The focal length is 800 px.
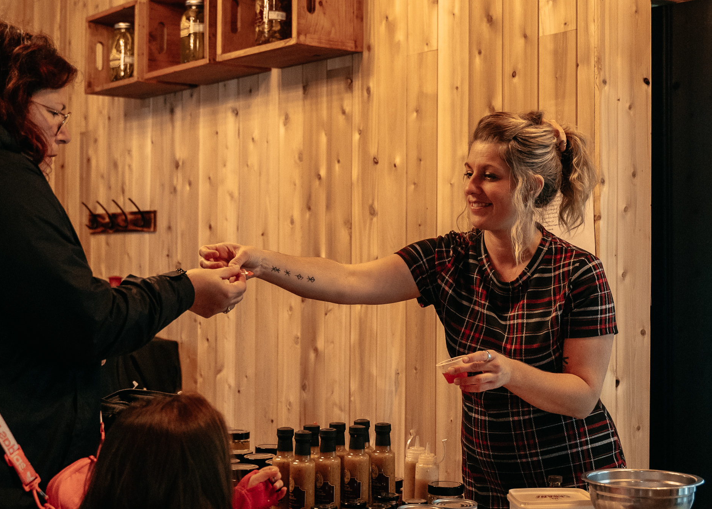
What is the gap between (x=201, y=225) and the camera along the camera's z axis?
12.4 ft

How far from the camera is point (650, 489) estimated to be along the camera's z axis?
1.27 metres

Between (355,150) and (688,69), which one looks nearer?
(688,69)

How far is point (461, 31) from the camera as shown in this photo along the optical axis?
274 centimetres

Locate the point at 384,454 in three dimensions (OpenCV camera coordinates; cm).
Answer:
(6, 39, 157)

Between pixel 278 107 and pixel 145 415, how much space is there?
7.61 ft

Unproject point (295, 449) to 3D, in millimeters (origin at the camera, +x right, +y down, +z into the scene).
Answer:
(-115, 369, 1512)

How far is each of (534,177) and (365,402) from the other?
1.37 meters

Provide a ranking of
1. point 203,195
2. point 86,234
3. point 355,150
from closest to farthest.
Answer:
point 355,150 → point 203,195 → point 86,234

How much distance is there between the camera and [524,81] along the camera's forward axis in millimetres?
2574

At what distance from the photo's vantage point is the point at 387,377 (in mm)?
2967

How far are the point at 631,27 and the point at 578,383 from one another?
1.29m

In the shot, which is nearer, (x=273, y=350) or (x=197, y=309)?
(x=197, y=309)

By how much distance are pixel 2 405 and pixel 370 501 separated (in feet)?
2.31

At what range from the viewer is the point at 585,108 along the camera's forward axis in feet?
7.97

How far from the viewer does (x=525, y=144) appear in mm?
1957

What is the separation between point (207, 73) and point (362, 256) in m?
1.14

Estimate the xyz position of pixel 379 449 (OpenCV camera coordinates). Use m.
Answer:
(0.05, 0.39, 1.58)

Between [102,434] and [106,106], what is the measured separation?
3.28m

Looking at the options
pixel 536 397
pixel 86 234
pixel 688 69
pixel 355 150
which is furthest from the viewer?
pixel 86 234

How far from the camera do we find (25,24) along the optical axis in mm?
1546

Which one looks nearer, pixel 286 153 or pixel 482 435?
pixel 482 435

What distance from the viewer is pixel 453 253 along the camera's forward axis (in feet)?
6.78
